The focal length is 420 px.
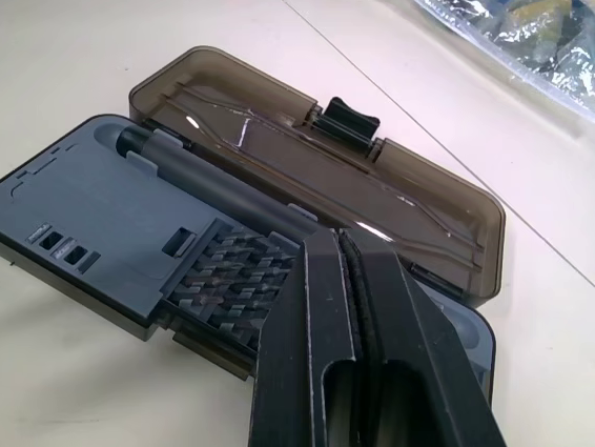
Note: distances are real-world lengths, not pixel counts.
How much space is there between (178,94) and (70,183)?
0.092 meters

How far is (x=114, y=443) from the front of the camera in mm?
126

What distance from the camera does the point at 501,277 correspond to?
0.725 ft

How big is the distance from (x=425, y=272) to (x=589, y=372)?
0.100 meters

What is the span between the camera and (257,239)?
6.78 inches

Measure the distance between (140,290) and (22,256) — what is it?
0.043 meters

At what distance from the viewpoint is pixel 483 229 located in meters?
0.241

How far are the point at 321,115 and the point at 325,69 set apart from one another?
0.257 feet

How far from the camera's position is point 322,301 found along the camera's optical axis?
0.219 ft

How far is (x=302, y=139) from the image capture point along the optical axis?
241mm

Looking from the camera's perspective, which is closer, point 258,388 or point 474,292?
point 258,388

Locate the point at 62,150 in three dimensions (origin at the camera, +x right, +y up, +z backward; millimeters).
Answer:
(-98, 30, -168)

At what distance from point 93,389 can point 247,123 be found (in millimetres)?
156

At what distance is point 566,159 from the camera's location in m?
0.351

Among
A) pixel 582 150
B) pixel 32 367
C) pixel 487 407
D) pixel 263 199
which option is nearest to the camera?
pixel 487 407

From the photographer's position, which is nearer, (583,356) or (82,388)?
(82,388)

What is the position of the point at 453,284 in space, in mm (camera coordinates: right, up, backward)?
(74, -29, -198)

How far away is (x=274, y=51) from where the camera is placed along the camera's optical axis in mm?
307

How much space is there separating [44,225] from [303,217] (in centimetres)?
10.2

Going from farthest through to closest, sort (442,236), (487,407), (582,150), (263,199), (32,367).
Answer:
(582,150)
(442,236)
(263,199)
(32,367)
(487,407)

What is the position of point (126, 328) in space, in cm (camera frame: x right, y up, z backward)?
(-6.1, -3.8, -14.6)

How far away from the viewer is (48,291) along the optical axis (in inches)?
5.77

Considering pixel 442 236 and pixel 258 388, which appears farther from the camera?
pixel 442 236
